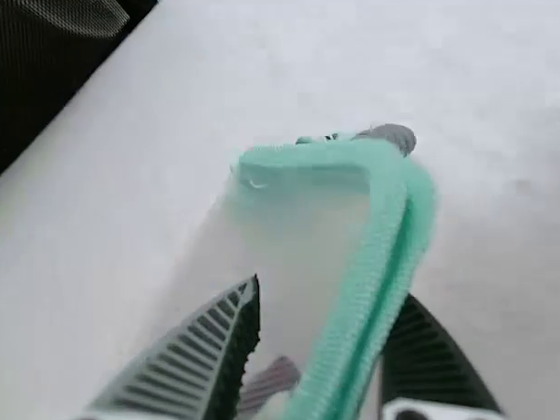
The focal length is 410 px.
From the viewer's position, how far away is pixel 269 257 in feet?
0.685

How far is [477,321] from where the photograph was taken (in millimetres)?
167

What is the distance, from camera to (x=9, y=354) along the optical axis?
277mm

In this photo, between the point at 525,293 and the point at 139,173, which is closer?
the point at 525,293

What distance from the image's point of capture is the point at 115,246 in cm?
27.8

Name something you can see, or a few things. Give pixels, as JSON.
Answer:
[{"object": "flat pouch", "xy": [356, 292]}]

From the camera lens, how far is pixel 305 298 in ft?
0.640

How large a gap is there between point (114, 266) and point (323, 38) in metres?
0.205

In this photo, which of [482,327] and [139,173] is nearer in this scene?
[482,327]

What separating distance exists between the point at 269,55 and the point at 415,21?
10.1 cm

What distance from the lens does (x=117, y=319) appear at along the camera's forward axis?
249 mm

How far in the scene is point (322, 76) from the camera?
26.3cm

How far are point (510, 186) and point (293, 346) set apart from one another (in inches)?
4.81

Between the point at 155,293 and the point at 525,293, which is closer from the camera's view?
the point at 525,293

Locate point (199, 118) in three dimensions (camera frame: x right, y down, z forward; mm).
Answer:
(-59, -67, 300)

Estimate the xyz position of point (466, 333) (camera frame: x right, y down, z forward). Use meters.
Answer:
(0.075, 0.050, 0.167)

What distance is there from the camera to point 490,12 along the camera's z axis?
9.06 inches

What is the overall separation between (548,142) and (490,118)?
0.029 meters
